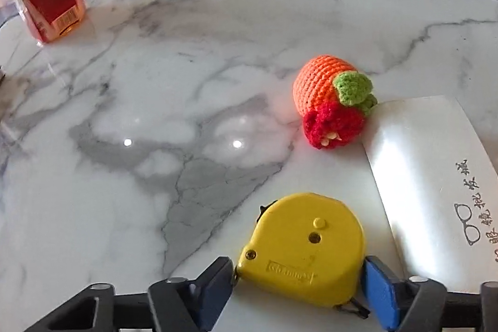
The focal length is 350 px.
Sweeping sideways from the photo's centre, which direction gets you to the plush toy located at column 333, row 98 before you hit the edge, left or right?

right

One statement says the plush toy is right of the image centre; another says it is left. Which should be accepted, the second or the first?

the first

